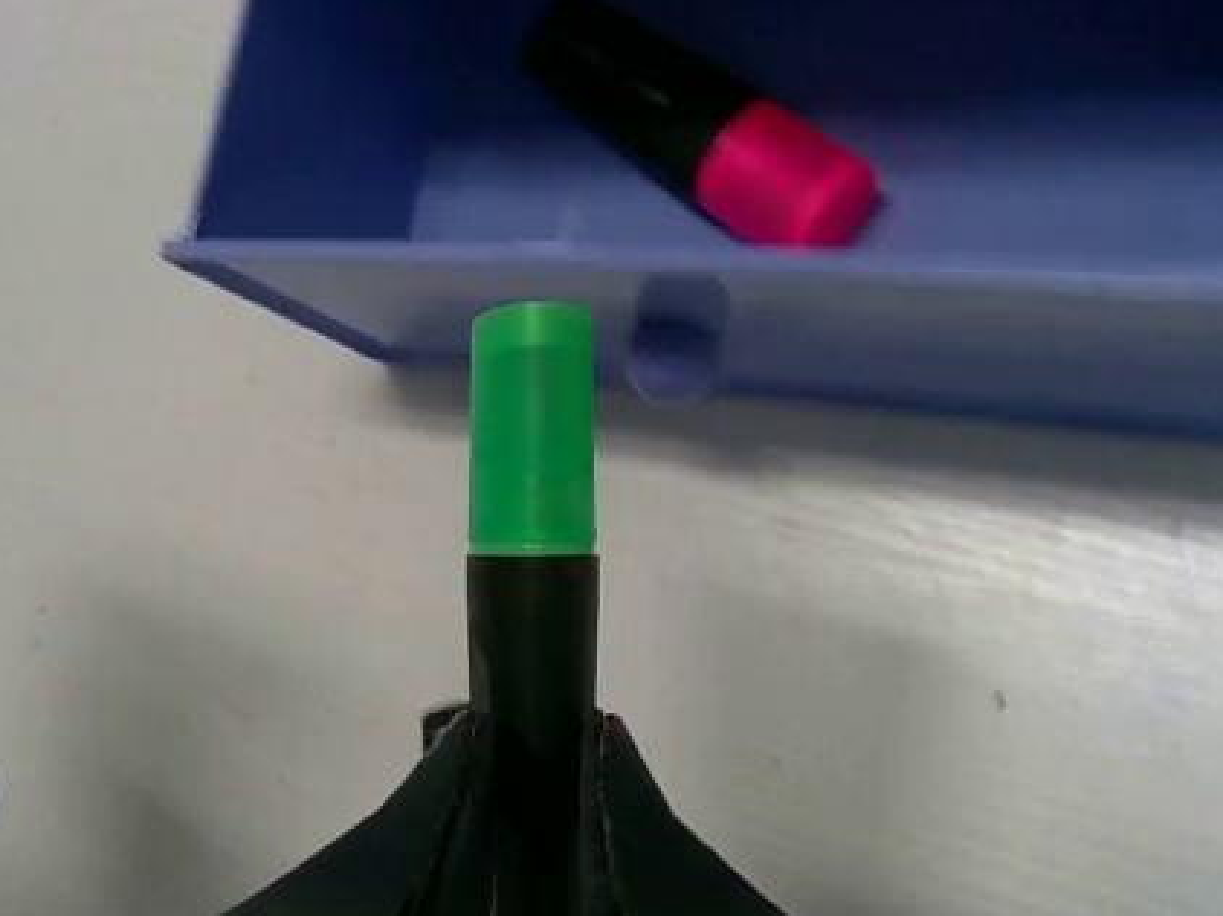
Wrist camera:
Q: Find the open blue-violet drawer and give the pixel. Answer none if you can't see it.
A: <972, 369>
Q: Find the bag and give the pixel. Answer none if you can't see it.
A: none
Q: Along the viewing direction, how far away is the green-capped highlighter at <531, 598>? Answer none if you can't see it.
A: 5.3 inches
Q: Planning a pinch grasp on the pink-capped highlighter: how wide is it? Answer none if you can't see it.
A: 1.1 inches
